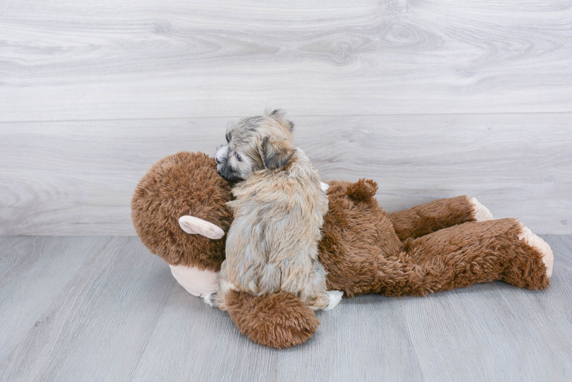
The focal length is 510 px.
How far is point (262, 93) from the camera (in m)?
0.842
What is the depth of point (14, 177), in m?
0.936
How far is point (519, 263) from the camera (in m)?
0.758
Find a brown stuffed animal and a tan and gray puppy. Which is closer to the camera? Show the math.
Brown stuffed animal: pixel (344, 245), depth ≈ 75.2 cm
Tan and gray puppy: pixel (272, 215), depth ≈ 67.1 cm
Depths: 67.1 < 75.2
Closer to the camera: tan and gray puppy
